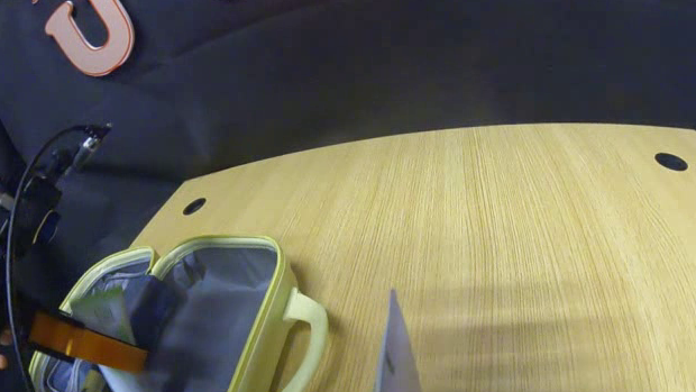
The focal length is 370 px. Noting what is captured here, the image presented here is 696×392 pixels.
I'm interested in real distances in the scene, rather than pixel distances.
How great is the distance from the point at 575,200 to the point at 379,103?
35.6 cm

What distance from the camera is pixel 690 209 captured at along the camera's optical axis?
1.024 ft

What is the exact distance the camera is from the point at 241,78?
0.583 meters

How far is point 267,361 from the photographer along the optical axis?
0.273 m

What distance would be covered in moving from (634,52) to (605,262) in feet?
1.360

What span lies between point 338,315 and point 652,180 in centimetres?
47.6

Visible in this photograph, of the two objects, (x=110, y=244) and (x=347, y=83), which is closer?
(x=347, y=83)

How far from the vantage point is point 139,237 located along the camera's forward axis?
662 mm

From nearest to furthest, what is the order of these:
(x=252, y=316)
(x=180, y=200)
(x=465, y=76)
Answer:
(x=252, y=316) < (x=465, y=76) < (x=180, y=200)

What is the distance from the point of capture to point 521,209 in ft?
1.322

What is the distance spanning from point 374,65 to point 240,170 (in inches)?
14.35

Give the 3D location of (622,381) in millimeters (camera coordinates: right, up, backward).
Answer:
(224, -156, -190)

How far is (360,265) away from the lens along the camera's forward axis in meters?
0.401

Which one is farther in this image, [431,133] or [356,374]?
[431,133]

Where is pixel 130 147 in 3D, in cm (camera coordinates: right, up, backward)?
(-49.4, 15.8, -71.4)

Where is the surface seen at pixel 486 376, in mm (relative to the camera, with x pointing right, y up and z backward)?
(113, -163, -241)

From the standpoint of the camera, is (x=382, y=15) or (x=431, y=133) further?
(x=431, y=133)

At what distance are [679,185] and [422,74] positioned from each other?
1.417 ft

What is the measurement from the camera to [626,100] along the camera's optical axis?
467 millimetres

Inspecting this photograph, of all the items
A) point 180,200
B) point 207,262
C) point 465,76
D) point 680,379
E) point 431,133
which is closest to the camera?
point 680,379

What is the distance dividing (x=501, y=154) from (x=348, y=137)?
0.903 feet

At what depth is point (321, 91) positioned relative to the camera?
0.592 metres

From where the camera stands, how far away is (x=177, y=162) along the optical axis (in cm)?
74.5
